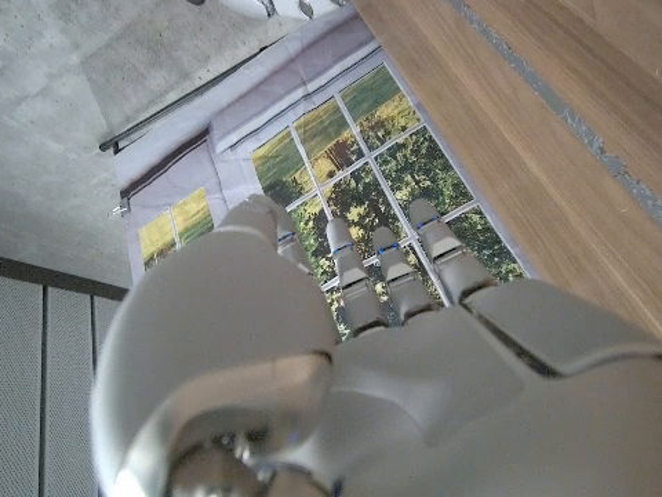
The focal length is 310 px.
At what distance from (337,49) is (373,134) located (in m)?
0.27

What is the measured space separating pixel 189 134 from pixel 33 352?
3.173ft

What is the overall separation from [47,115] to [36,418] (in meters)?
0.91

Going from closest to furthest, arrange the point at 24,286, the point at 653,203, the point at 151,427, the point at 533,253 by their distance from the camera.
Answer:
the point at 151,427, the point at 653,203, the point at 533,253, the point at 24,286

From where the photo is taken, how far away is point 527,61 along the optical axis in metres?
0.31

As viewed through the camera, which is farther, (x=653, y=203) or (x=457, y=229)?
(x=457, y=229)

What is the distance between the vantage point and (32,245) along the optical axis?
1.21 m

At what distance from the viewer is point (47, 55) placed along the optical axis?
30.79 inches

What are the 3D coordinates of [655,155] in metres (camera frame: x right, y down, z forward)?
(0.242, -0.063, 0.226)

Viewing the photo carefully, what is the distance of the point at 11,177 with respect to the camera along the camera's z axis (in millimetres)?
987

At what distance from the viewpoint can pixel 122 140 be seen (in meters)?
0.98

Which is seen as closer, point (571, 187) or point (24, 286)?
point (571, 187)

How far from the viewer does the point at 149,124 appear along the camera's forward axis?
3.143ft

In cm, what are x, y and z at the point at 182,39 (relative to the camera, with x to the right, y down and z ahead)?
(-40.3, -52.2, 85.8)

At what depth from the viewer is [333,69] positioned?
77.3cm

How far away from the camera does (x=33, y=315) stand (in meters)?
1.19

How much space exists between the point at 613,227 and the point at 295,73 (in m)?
0.75

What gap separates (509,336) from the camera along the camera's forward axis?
62 millimetres

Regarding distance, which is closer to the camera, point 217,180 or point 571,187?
point 571,187

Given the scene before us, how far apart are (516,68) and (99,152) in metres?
1.17

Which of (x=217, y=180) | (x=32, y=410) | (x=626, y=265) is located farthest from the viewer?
(x=32, y=410)

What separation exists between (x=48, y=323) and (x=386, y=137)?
4.662ft

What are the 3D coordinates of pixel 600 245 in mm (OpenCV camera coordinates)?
(286, -3, 320)
